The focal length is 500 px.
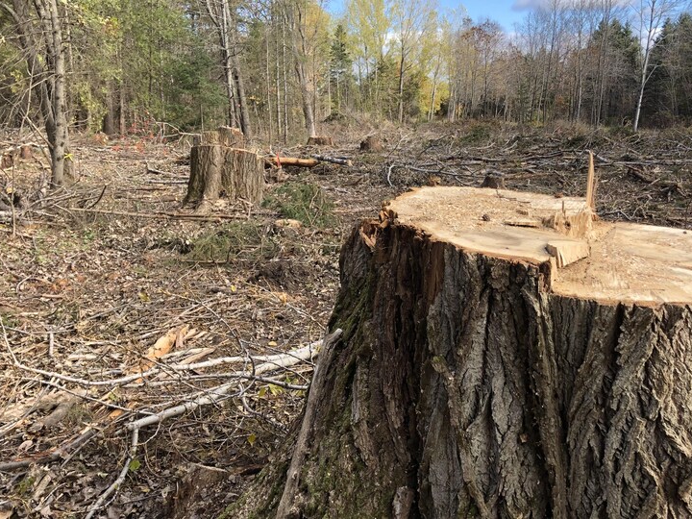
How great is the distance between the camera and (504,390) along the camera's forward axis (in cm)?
143

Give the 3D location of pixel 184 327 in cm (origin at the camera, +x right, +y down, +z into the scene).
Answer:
(-136, 57, 430)

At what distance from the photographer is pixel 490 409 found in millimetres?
1440

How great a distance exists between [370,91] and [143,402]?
3578 centimetres

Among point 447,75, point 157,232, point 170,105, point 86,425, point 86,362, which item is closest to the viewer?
point 86,425

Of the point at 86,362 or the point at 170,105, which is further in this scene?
the point at 170,105

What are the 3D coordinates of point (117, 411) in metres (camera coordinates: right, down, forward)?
(-1.37, 0.92, 3.09)

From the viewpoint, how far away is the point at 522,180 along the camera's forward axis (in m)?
9.74

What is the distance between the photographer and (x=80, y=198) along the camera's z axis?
7.57m

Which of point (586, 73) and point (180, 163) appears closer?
point (180, 163)

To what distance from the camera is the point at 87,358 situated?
3821mm

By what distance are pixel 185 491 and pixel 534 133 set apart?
15.6m

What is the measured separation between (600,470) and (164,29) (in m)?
23.2

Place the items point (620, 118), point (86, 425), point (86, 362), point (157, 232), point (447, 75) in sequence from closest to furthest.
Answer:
point (86, 425) → point (86, 362) → point (157, 232) → point (620, 118) → point (447, 75)

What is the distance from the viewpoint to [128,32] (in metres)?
20.1

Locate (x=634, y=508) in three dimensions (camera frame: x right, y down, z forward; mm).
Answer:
(776, 670, 1282)

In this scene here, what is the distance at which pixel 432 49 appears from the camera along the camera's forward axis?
124 ft

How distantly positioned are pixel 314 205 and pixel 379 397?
5.65m

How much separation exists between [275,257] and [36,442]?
3300 mm

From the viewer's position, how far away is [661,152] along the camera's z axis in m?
11.0

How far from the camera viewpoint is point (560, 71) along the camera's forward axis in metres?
36.8

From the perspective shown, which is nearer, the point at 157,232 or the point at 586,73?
the point at 157,232

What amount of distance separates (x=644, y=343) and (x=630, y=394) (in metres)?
0.14
